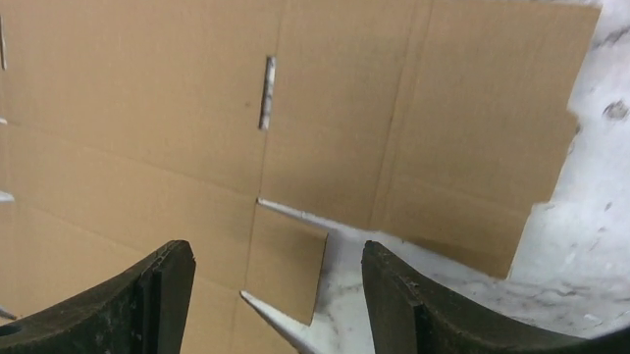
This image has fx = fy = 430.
Along the tool's pointing axis, how far past the tip is the cardboard at column 110, row 50? Answer in a sentence.
Looking down the gripper's axis, the fingertips are behind the cardboard at column 110, row 50 by 10.8 centimetres.
left or right of the gripper, the cardboard at column 110, row 50? Answer in a sentence.
Relative to the end effector, the cardboard at column 110, row 50 falls on the left.
